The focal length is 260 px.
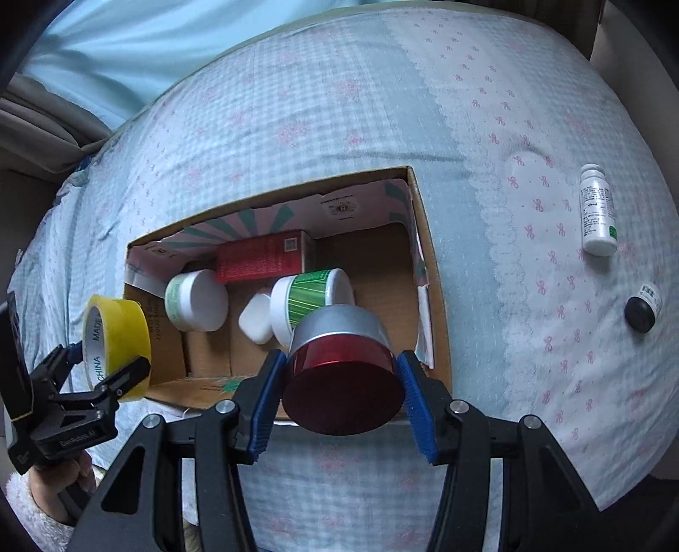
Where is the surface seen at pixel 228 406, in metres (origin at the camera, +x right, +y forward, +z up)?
(-0.036, 0.073, -0.037)

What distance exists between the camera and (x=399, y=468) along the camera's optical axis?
0.222 metres

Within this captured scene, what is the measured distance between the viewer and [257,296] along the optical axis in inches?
10.28

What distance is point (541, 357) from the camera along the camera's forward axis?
0.201m

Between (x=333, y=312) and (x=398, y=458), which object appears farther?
(x=398, y=458)

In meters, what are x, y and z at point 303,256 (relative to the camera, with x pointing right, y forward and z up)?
(-0.033, 0.231, 0.031)

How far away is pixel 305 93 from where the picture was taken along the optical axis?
0.961 ft

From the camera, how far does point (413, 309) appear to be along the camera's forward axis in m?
0.236

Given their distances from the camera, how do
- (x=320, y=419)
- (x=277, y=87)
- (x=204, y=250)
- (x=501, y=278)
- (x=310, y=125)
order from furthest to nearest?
(x=277, y=87), (x=310, y=125), (x=204, y=250), (x=501, y=278), (x=320, y=419)

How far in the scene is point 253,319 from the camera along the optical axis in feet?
0.851

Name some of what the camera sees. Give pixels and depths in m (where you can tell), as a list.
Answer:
- small black-capped bottle (641, 312)
- silver lid (341, 320): 0.114 m
- small white case (254, 320): 0.258 m
- pale green jar (193, 299): 0.227 m
- pale blue checked cover (297, 106): 0.293 m
- red carton (263, 257): 0.240 m

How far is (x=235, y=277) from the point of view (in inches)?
9.70

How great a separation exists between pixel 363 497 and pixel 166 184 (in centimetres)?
53.7

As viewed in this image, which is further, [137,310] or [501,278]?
[501,278]

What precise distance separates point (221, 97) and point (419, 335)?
1.621 ft

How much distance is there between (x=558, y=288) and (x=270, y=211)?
0.293 m

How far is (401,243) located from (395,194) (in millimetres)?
64

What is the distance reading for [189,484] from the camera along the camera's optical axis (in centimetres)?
27.4
